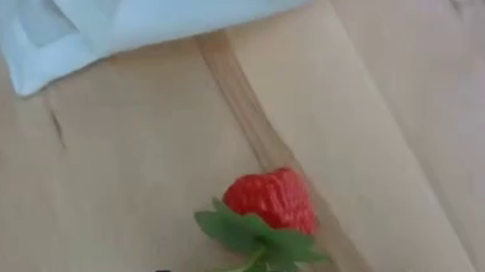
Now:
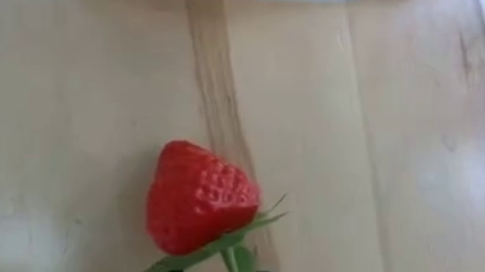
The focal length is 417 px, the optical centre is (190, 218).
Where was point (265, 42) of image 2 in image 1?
[271, 52]
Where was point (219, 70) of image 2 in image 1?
[240, 87]
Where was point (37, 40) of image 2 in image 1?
[96, 113]
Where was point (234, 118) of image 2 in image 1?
[265, 120]
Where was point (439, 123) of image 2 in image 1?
[450, 63]
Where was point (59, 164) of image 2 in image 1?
[138, 200]
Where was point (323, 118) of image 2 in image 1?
[341, 95]
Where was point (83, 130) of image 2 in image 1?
[148, 168]
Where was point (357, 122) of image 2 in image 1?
[372, 88]
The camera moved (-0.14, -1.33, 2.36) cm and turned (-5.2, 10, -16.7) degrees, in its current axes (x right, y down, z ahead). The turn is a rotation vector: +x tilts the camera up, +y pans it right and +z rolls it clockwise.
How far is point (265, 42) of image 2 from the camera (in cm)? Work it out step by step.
In image 1: (271, 52)
Lens distortion: small
Corrected for the turn = (271, 52) rotated by (5.2, -10, 16.7) degrees = (250, 33)
Disparity in x = 250 - 265 = -15 px
Pixels from centre = 250 - 190 = 60 px
Depth = (focal length · move right - pixels from centre · move ahead) / disparity = (417 · (-0.14) - 60 · 2.36) / (-15) = (-58.38 - 141.6) / (-15) = -199.98 / (-15) = 13.3 cm
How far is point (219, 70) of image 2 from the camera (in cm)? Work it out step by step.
In image 1: (240, 87)
Lens distortion: small
Corrected for the turn = (240, 87) rotated by (5.2, -10, 16.7) degrees = (210, 57)
Disparity in y = 57 - 70 = -13 px
Pixels from centre = 57 - 218 = -161 px
Depth = (focal length · move down - pixels from centre · move ahead) / disparity = (417 · (-1.33) - (-161) · 2.36) / (-13) = (-554.61 - (-379.96)) / (-13) = -174.65 / (-13) = 13.4 cm
